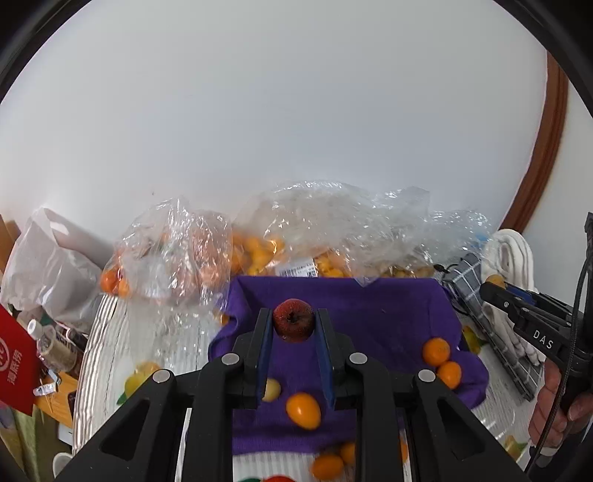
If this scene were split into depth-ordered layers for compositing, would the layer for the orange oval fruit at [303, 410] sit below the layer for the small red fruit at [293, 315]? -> Yes.
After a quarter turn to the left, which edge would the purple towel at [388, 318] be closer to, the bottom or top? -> Top.
